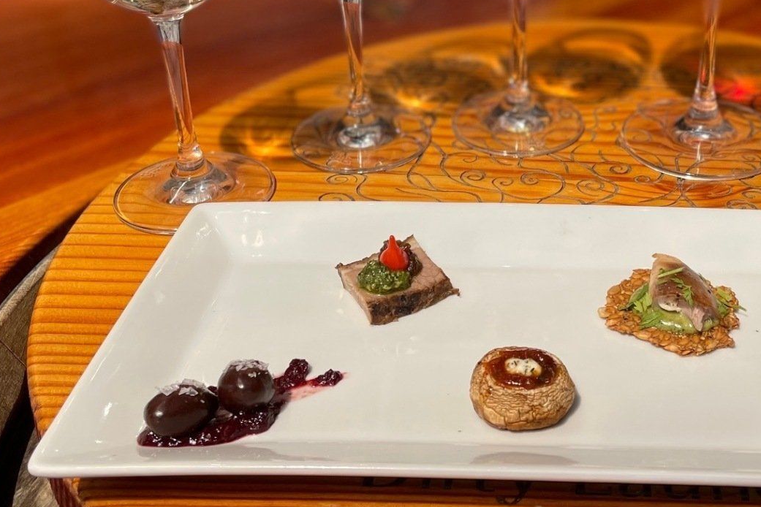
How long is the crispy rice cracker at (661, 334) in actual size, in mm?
50 mm
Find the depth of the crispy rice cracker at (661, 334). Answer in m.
0.488 m
